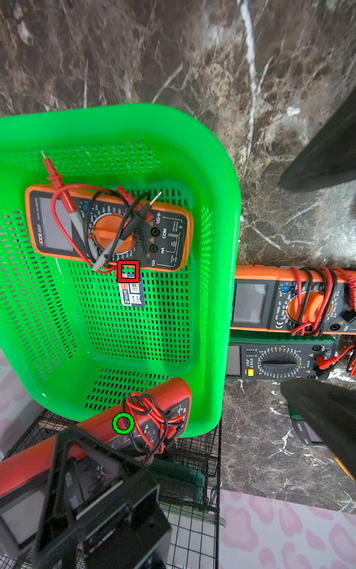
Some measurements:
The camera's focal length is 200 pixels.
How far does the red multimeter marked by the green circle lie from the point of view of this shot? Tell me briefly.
I'd say 18.3 cm.
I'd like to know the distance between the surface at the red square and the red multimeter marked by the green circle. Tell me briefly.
It's about 18.2 cm.
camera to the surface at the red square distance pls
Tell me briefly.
Roughly 28.7 cm.
